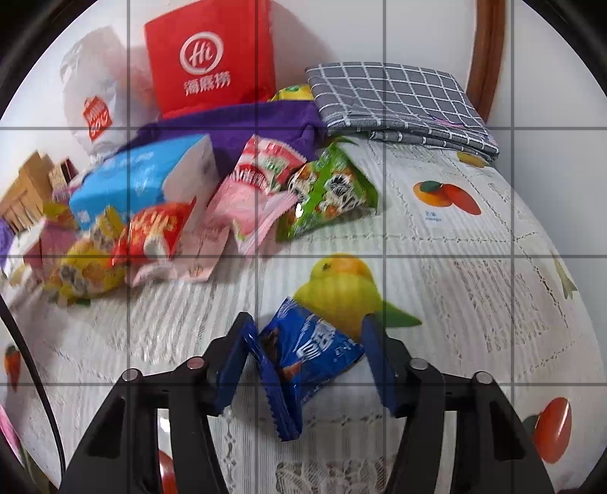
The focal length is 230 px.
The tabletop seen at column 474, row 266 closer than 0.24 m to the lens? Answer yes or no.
yes

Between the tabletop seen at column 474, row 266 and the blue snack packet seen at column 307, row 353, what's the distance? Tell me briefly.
Straight line: 0.144 m.

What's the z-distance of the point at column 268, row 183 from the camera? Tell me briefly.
Estimated at 0.180 m.

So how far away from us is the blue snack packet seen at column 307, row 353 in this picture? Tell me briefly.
About 0.095 m.

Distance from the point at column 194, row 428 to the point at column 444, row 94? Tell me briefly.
Around 0.566 m.

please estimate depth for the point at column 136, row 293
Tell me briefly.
0.136 m from the camera.

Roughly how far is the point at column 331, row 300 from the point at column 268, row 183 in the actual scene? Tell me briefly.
roughly 0.106 m

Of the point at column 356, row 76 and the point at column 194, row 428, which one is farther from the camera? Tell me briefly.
Farther: the point at column 356, row 76

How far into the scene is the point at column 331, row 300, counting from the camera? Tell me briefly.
0.135 m.

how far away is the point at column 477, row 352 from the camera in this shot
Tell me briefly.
Around 0.106 m.

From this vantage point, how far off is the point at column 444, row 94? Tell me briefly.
Around 0.330 m.

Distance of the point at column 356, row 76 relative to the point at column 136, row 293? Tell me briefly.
0.469 m or so.

